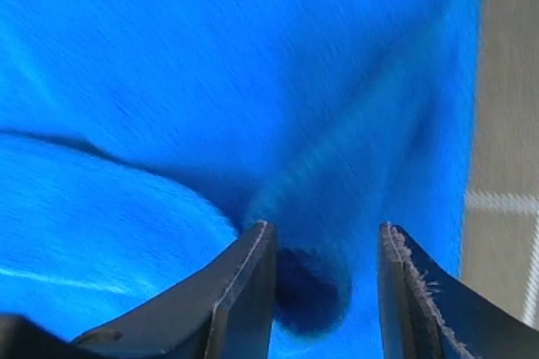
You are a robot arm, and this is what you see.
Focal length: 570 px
In a straight line, how far is the blue cloth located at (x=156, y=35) from the fingertips? In cm, please. 8.1 cm
